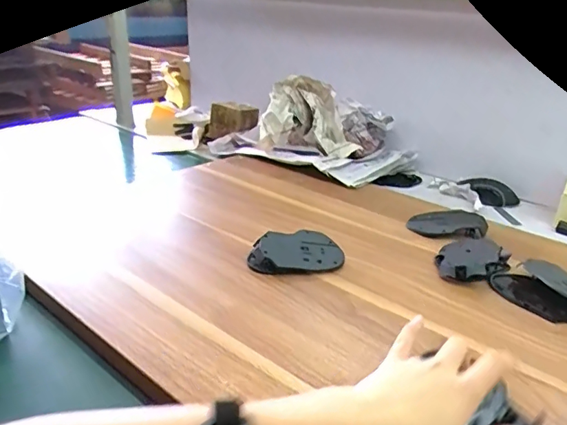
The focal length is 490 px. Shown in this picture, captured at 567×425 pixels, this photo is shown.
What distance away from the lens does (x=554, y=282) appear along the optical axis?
1.883 ft

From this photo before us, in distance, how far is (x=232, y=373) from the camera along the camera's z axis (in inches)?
17.83

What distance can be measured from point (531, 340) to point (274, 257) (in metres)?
0.301

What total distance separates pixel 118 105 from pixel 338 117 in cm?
84.1

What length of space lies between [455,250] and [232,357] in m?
0.351

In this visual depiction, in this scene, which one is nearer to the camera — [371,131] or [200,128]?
[371,131]

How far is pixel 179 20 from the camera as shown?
230.5cm

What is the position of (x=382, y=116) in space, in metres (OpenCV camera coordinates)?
(0.226, -0.218, 1.114)

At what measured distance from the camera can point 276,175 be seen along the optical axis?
951 mm

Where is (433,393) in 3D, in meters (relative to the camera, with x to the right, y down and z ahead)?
(0.109, 0.132, 0.355)

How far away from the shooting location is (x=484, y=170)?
3.586 feet

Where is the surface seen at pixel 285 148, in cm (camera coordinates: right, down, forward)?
(0.5, -13.8, 105.2)

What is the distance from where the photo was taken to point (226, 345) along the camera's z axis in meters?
0.483

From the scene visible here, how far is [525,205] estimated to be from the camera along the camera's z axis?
0.954 m

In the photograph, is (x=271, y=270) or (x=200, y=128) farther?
(x=200, y=128)

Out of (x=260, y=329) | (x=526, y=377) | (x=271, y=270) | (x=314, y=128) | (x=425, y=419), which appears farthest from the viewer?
(x=314, y=128)

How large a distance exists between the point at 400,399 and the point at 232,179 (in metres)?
0.587

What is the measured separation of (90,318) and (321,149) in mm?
632

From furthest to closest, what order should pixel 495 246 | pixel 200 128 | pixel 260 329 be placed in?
pixel 200 128, pixel 495 246, pixel 260 329

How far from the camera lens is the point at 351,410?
1.094 feet

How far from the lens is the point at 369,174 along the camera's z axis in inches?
38.21

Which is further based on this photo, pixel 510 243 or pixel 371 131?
pixel 371 131

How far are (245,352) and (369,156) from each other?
68.8cm
